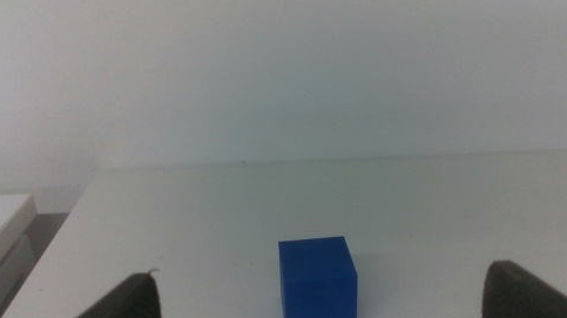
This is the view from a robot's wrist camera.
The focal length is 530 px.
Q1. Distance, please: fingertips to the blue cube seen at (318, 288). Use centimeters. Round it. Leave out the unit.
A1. 24

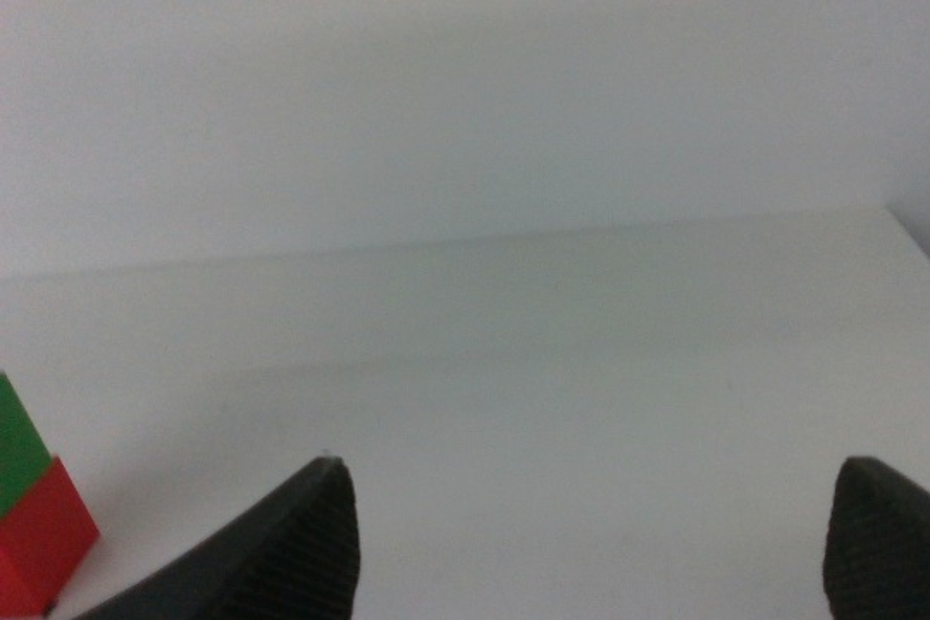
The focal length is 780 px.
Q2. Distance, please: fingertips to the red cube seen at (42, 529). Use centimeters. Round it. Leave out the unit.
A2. 33

